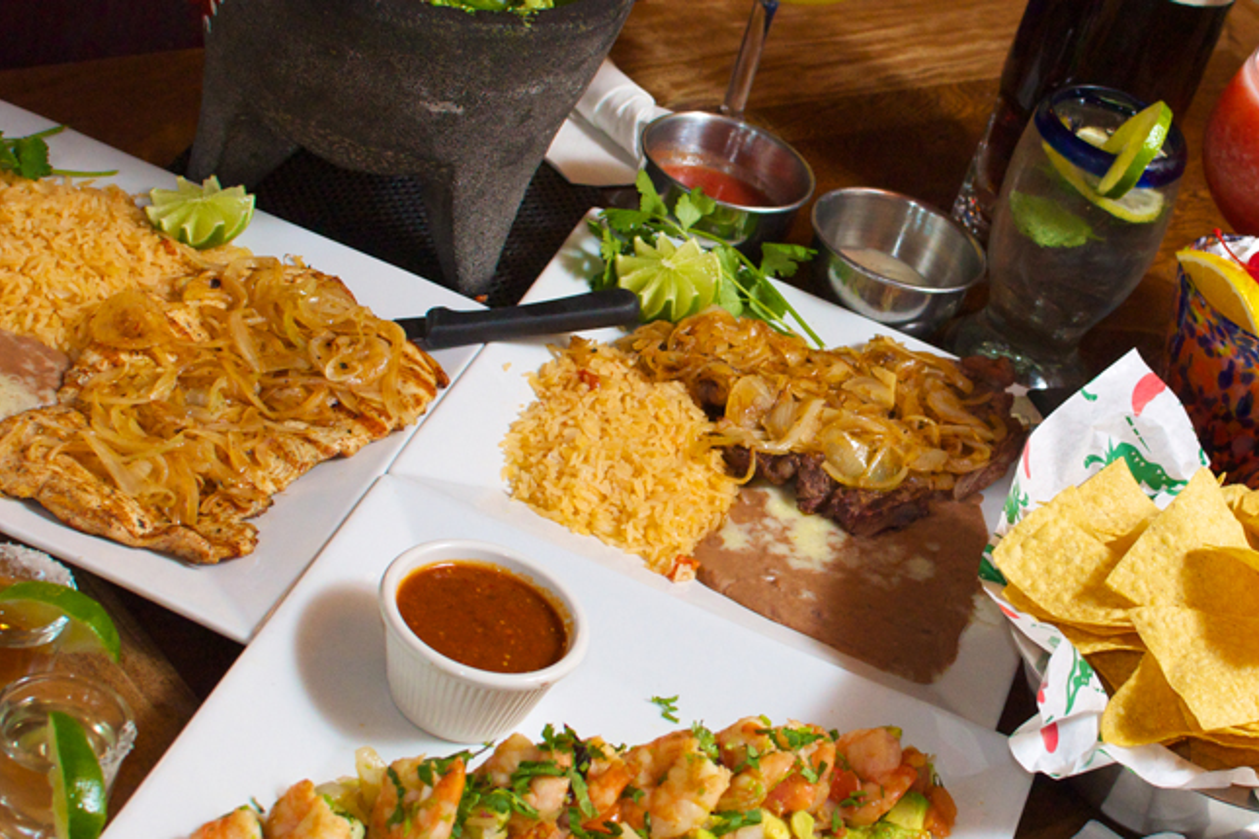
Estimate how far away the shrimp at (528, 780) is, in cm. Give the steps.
Edges: (476, 778), (576, 778)
Actual size ~ 3.7 cm
Size in pixels = 576 - 476 = 100 px
Focal length ~ 2840 px
Depth = focal length * actual size / size in pixels = 2840 * 3.7 / 100 = 105.1 cm
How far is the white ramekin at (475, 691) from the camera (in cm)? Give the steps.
Edges: (384, 641), (587, 641)
Actual size ~ 7.5 cm
Size in pixels = 587 - 384 = 203 px
Depth = focal length * actual size / size in pixels = 2840 * 7.5 / 203 = 104.9 cm
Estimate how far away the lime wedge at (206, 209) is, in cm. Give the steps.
Edges: (144, 209), (255, 209)
Actual size ~ 4.7 cm
Size in pixels = 255 - 144 = 111 px
Depth = focal length * actual size / size in pixels = 2840 * 4.7 / 111 = 120.3 cm
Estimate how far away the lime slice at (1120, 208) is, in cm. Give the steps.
Edges: (1041, 148), (1165, 204)
Actual size ~ 5.9 cm
Size in pixels = sqrt((1165 - 1041)**2 + (204 - 148)**2) = 136 px
Depth = focal length * actual size / size in pixels = 2840 * 5.9 / 136 = 123.2 cm
